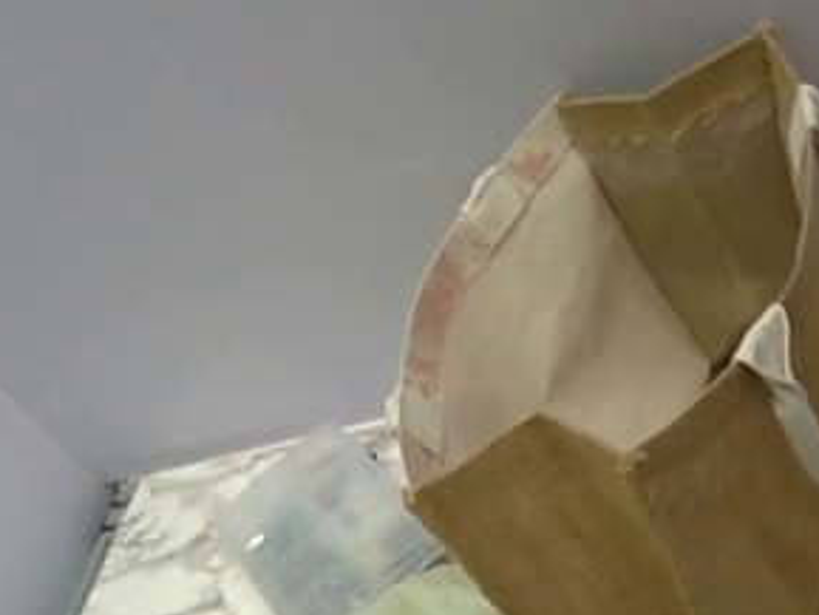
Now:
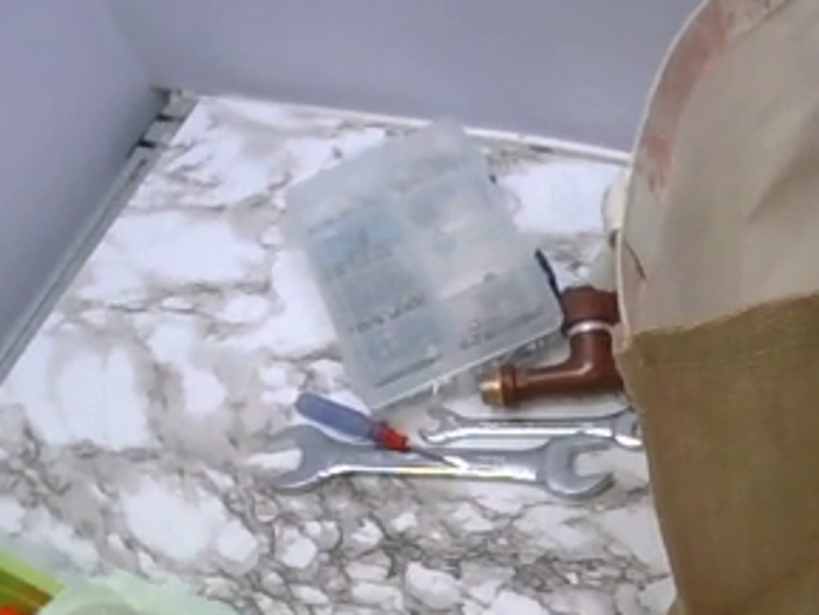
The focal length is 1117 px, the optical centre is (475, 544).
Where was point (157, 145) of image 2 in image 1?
[115, 526]
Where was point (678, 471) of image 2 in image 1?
[520, 598]
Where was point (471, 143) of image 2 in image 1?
[352, 437]
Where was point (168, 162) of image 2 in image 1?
[125, 535]
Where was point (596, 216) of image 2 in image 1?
hidden
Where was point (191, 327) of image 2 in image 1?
out of view
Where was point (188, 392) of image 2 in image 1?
out of view
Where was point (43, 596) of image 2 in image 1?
out of view
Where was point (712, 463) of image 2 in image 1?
[542, 580]
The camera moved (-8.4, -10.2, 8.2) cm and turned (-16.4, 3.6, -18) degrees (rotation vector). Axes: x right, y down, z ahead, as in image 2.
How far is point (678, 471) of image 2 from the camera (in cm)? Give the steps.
Same point in image 1: (520, 598)
Lens distortion: small
Without the rotation = (520, 598) rotated by (16.4, -3.6, 18) degrees = (482, 279)
Disparity in x = 482 − 678 = -196 px
Pixels from centre = 482 − 475 = 7 px
Depth = (focal length × move right − pixels from centre × move ahead) / disparity = (1117 × (-8.4) − 7 × 8.2) / (-196) = (-9382.8 − 57.4) / (-196) = -9440.2 / (-196) = 48.2 cm
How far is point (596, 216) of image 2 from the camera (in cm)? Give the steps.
Same point in image 1: hidden, so can't triangulate
Estimated depth ≈ 76.0 cm
